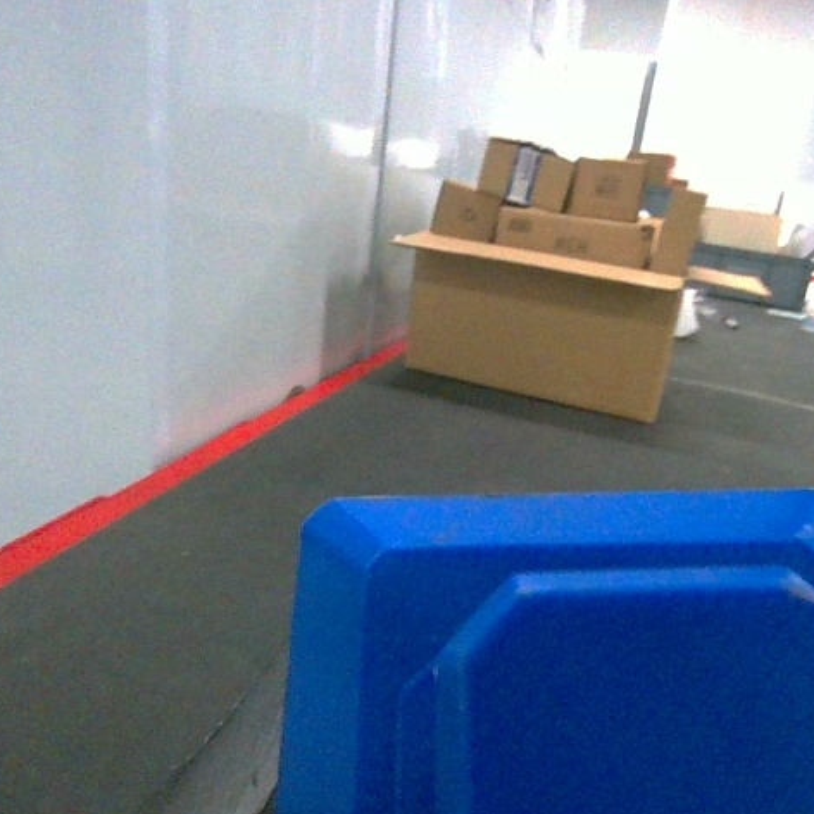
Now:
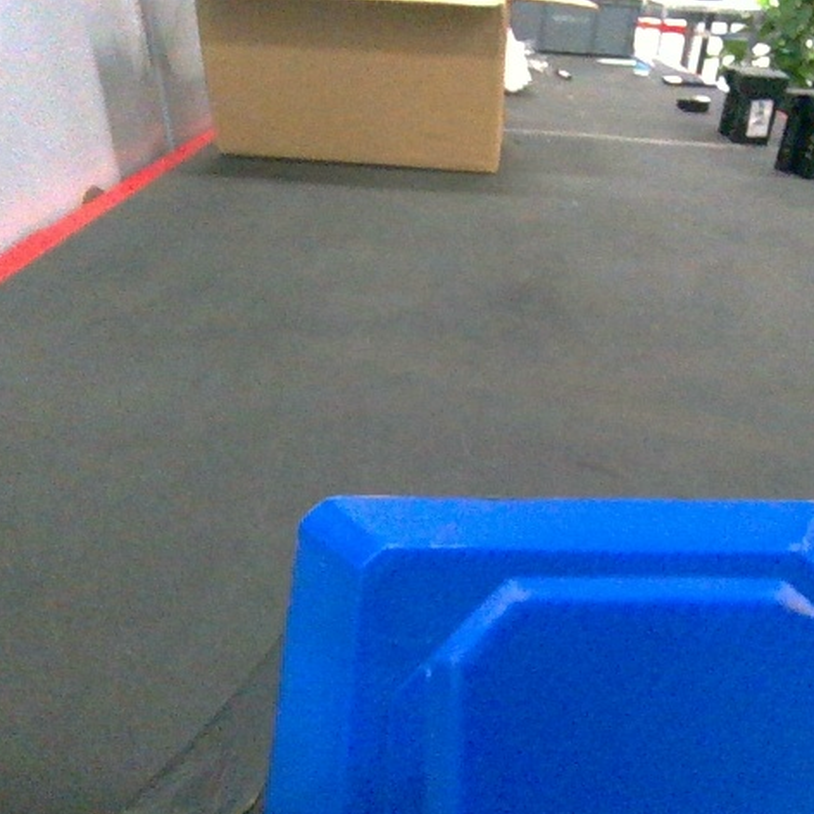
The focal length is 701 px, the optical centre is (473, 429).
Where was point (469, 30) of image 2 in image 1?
[646, 301]
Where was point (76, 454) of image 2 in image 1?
[227, 655]
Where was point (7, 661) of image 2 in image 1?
out of view
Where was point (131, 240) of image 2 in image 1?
[317, 441]
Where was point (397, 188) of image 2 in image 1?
[557, 425]
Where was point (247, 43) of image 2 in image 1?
[451, 285]
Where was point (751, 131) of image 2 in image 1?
out of view
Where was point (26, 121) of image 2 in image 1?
[263, 334]
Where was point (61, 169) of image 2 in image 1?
[277, 371]
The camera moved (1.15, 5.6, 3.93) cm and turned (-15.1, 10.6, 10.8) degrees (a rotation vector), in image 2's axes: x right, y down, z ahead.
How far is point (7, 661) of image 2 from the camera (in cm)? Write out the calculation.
In image 1: out of view, so can't triangulate
Estimated depth ≈ 33.1 cm
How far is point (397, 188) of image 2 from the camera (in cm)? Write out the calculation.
In image 1: (557, 425)
Lens distortion: small
Corrected for the turn = (557, 425) rotated by (15.1, -10.6, -10.8) degrees = (407, 233)
Parallax in y = 233 − 188 = 45 px
Pixels from centre = 233 − 429 = -196 px
Depth = (focal length × move down − pixels from centre × move ahead) ÷ parallax = (701 × 5.6 − (-196) × 3.93) ÷ 45 = (3925.6 − (-770.28)) ÷ 45 = 4695.88 ÷ 45 = 104.4 cm
